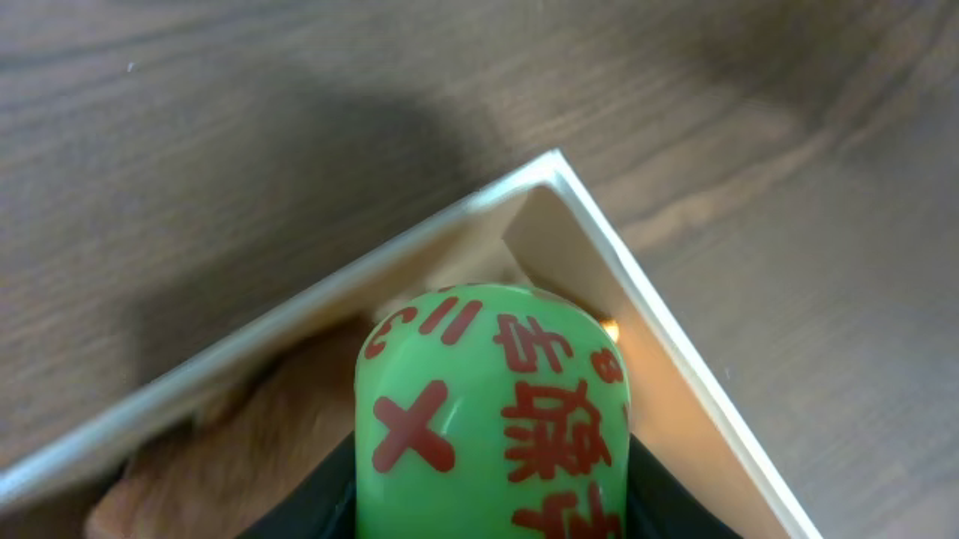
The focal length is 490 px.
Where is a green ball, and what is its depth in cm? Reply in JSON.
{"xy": [495, 381], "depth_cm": 6.9}
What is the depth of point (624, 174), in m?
0.250
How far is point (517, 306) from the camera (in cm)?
7.9
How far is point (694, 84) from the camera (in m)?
0.263
